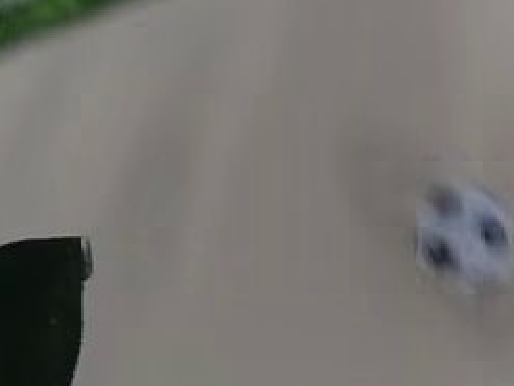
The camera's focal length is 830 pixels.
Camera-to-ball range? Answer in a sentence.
The ball sits about 7 inches away.
